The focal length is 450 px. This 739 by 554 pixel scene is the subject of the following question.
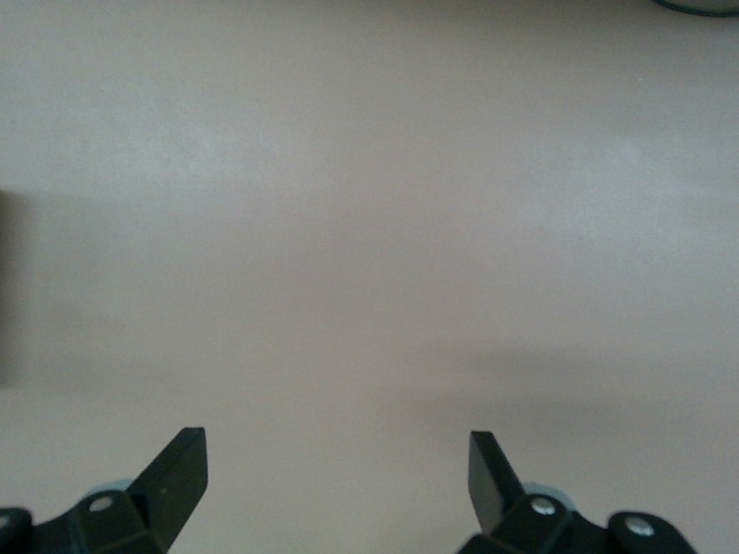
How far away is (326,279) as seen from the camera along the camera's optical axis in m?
0.568

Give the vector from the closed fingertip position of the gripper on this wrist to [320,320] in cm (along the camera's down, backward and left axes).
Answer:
(-0.7, -40.9, 5.6)

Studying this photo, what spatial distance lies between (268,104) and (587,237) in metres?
0.433

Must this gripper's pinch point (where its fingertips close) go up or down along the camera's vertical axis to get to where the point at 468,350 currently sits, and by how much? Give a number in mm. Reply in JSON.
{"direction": "down", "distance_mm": 33}

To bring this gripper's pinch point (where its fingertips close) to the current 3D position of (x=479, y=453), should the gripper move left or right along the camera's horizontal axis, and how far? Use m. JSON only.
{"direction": "right", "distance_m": 0.043}

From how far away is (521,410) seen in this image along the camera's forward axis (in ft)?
1.927

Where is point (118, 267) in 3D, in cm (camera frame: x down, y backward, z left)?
(-1.5, -55.9, 32.0)

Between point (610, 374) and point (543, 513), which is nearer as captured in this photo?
point (543, 513)

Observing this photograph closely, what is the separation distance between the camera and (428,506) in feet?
1.954

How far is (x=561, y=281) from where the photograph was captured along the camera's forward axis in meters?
0.574

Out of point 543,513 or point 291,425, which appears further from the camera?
point 291,425

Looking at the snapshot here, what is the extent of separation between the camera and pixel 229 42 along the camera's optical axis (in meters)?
0.537

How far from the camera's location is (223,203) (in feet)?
1.820

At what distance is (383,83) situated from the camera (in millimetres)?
546

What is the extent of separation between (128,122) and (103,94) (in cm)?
4.5

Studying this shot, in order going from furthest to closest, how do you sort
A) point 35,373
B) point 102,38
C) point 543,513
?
point 35,373
point 102,38
point 543,513

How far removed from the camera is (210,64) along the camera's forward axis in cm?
53.8

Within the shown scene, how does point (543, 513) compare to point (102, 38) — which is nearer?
point (543, 513)

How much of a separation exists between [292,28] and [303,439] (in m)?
0.517

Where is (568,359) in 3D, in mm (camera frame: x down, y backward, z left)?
(106, -583, -257)

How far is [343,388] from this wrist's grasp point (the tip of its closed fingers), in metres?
0.426

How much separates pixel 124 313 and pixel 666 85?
2.428ft

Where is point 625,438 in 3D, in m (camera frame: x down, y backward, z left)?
(0.213, -0.592, -0.338)

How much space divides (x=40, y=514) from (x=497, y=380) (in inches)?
24.56

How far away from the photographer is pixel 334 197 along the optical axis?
0.558m

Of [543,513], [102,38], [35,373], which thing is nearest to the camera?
[543,513]

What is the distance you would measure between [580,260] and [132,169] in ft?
1.886
